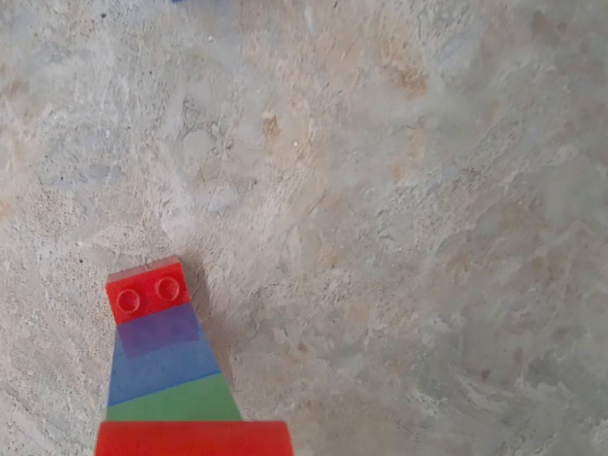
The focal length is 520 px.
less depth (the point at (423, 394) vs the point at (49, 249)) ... the point at (49, 249)
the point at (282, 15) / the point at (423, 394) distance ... 178 mm
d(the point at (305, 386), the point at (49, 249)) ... 132 mm
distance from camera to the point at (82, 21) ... 201 mm
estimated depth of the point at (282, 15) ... 227 mm
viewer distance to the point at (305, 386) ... 248 mm
